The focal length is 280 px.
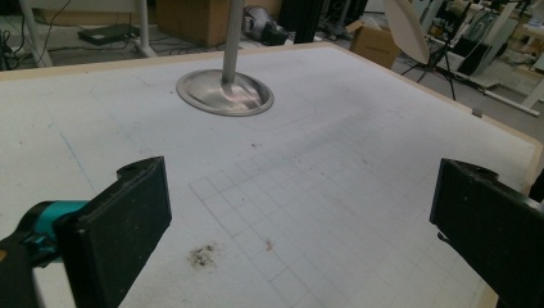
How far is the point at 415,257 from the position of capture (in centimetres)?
26.1

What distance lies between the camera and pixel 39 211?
6.2 cm

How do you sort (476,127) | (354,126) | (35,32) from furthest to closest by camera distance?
(35,32) → (476,127) → (354,126)

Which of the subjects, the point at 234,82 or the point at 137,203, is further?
the point at 234,82

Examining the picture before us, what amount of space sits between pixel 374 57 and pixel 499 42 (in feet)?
5.551

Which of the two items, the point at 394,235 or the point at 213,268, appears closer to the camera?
the point at 213,268

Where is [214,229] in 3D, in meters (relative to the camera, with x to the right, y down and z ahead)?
(-0.049, 0.064, 0.239)

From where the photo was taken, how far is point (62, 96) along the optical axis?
340mm

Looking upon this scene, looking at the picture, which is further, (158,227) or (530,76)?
(530,76)

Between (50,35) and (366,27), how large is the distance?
96.21 inches

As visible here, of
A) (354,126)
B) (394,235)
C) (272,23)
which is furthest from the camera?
(272,23)

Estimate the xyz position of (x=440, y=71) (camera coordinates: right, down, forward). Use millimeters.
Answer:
(1858, -914, 3051)

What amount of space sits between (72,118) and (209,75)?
0.209m

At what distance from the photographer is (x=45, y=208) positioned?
6.3cm

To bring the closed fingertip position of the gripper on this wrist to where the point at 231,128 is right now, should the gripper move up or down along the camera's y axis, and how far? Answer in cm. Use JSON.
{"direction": "up", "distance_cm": 4.0}

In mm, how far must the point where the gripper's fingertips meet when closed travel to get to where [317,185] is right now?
203

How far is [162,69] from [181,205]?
29.1 centimetres

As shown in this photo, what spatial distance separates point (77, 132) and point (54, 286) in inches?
6.80

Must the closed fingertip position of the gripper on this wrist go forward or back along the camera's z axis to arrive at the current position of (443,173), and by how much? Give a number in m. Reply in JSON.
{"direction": "back", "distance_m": 0.024}

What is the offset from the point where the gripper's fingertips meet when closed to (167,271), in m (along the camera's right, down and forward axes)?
(-0.086, 0.078, 0.089)

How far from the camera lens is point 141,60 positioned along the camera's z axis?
1.518ft

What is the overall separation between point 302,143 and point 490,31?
377.8cm

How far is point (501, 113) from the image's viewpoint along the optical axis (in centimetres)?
252.5

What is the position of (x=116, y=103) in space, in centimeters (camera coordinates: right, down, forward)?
(-19.9, -6.5, 35.3)

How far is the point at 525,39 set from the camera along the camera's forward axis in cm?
338.7

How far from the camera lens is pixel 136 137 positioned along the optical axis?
309 mm

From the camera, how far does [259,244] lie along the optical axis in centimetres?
23.6
